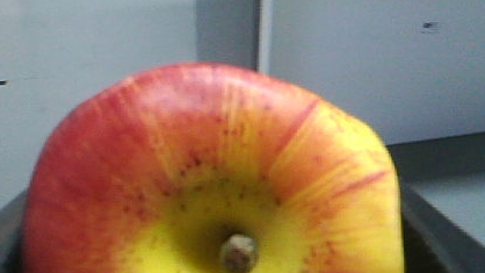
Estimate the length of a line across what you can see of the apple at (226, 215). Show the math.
Physical size ≈ 6.1 cm
Edges: (24, 215), (399, 215)
Size in the image = 399 - 24 = 375 px
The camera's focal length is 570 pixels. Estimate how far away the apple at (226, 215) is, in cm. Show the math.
Depth = focal length × physical size / size in the image = 570 × 6.1 / 375 = 9.3 cm
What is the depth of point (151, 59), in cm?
219.9
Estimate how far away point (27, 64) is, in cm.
218.9
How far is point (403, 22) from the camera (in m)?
1.559
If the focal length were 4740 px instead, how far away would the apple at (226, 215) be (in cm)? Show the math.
Depth = focal length × physical size / size in the image = 4740 × 6.1 / 375 = 77.1 cm
